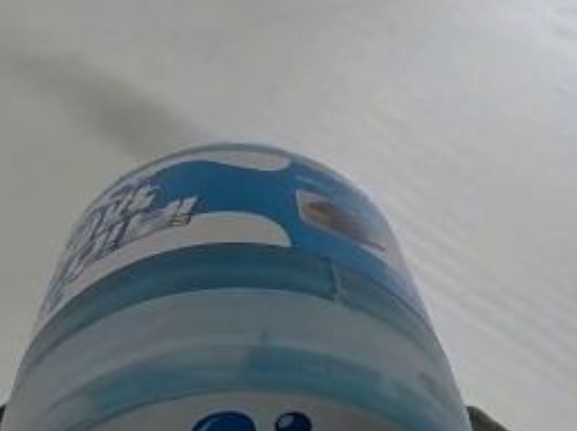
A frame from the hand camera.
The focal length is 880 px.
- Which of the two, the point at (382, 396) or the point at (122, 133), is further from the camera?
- The point at (122, 133)
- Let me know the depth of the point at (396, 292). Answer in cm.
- About 12 centimeters
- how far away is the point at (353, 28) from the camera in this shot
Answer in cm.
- About 21 centimeters
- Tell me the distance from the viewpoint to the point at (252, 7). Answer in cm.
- About 20 centimeters
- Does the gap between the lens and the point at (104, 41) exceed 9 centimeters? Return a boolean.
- True
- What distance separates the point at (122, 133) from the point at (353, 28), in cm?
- About 6 centimeters
